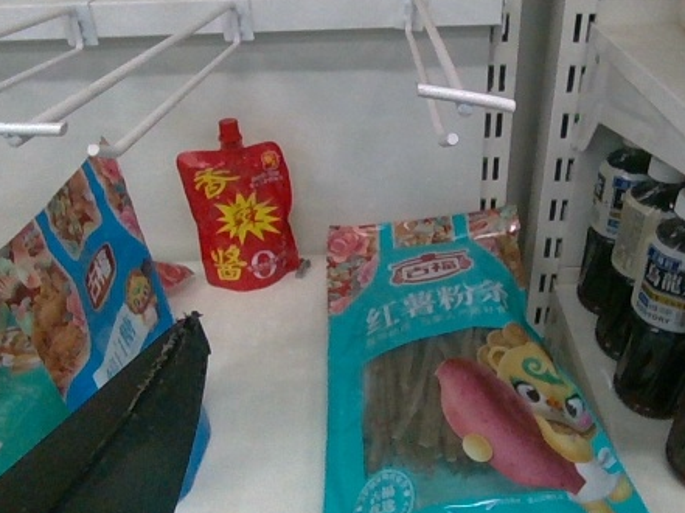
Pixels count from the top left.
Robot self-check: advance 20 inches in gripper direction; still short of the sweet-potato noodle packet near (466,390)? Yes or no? No.
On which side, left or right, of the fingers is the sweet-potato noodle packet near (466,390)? right
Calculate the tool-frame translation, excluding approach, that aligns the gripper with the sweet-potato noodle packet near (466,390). Right 1.6 inches, down 10.6 inches.
